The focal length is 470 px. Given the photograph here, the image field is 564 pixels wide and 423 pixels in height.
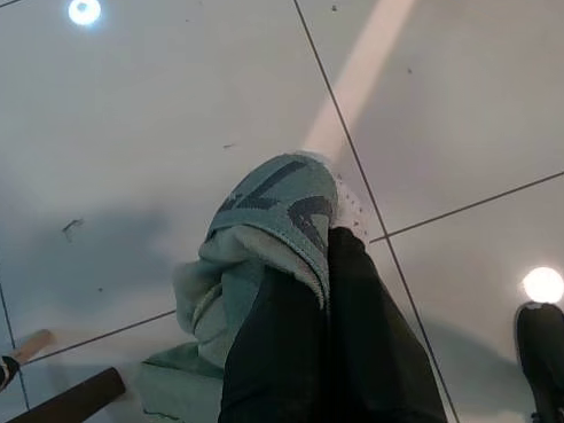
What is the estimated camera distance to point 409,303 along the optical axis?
0.658 metres

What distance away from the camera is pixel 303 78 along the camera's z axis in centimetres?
70.9

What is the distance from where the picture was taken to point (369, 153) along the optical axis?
2.264ft

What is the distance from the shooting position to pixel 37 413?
0.481 meters

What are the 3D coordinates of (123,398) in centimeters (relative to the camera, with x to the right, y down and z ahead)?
(-22.6, 26.6, 67.5)

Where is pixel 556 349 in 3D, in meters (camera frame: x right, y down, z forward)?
(0.356, 0.178, 0.609)

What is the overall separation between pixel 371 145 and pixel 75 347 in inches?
20.76

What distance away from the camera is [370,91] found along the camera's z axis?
701mm

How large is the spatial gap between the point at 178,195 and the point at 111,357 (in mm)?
252

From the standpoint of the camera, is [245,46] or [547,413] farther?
[245,46]

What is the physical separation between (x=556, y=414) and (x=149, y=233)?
1.943ft

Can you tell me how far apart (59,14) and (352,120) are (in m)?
0.508

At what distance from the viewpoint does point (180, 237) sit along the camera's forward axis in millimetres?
699

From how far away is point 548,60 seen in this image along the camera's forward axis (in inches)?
27.19

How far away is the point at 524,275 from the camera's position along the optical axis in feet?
2.145
